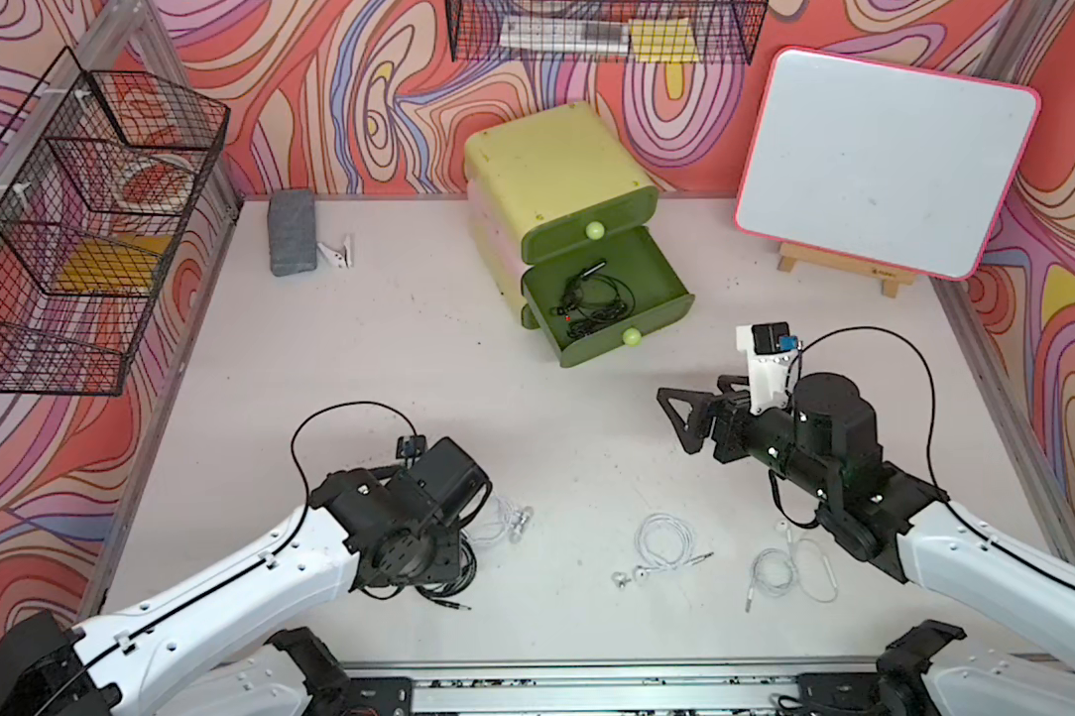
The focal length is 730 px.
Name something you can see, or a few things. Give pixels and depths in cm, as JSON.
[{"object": "black earphones with silver buds", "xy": [584, 317], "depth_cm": 96.0}, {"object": "green yellow drawer cabinet", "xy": [558, 208], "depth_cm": 90.7}, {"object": "grey whiteboard eraser", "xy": [293, 217], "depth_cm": 116.2}, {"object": "wooden whiteboard easel", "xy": [891, 281], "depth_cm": 107.4}, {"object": "small white clip", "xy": [340, 258], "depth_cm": 111.3}, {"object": "pink framed whiteboard", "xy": [883, 162], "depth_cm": 103.2}]
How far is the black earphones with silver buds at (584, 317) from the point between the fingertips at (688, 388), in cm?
18.2
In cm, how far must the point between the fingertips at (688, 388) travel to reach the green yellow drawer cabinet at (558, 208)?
26.8
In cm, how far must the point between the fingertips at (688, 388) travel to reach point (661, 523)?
17.6
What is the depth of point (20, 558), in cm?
77.3
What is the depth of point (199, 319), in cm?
110.3
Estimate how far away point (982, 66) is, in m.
1.056
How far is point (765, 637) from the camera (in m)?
0.823
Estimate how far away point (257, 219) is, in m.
1.206
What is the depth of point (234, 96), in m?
1.106
